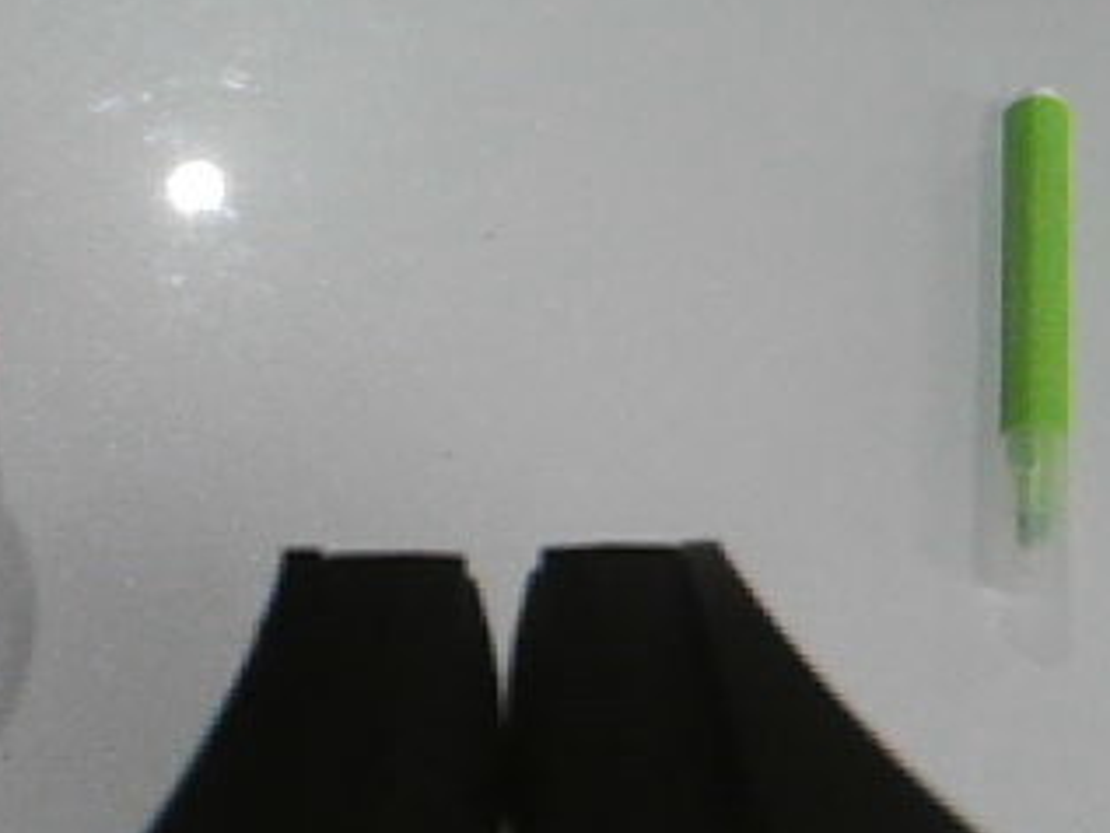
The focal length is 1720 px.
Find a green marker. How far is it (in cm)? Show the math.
Pixel: (1034, 127)
Edge pixels: (1034, 92), (1034, 547)
Span in the image = 547 - 92 = 455 px
True span: about 11.6 cm
Depth = focal length * true span / span in the image = 1720 * 11.6 / 455 = 43.9 cm
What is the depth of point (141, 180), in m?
0.434
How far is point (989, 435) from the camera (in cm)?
40.7
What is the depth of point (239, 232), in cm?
42.7
